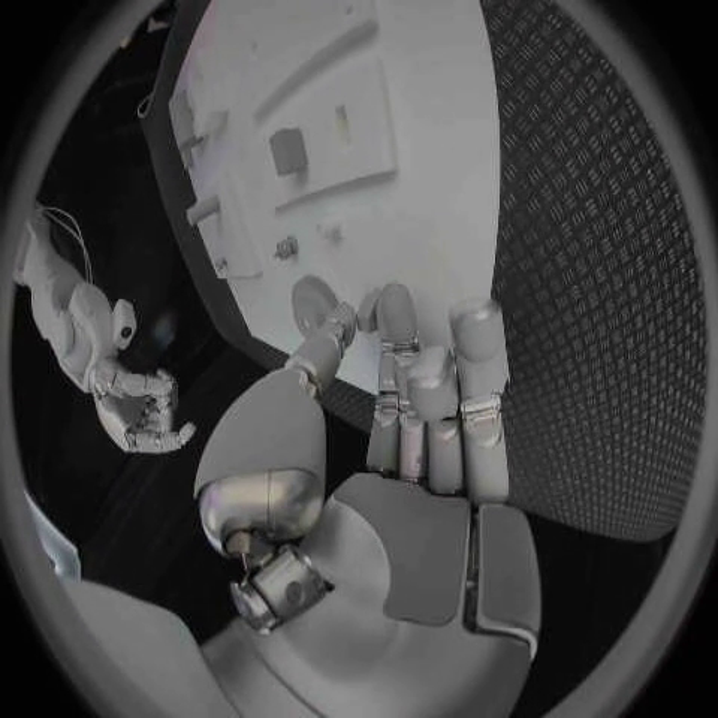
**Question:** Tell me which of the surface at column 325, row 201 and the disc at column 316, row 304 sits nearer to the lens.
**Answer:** The surface at column 325, row 201.

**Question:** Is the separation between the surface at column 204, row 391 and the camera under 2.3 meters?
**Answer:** Yes.

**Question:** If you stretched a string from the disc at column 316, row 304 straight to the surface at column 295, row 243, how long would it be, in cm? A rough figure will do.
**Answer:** 5 centimeters.

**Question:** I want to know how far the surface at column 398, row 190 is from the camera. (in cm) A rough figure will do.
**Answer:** 10 centimeters.

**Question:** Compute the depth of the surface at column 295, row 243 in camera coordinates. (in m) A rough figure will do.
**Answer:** 0.16 meters.

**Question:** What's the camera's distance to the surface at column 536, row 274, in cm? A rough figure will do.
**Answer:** 8 centimeters.

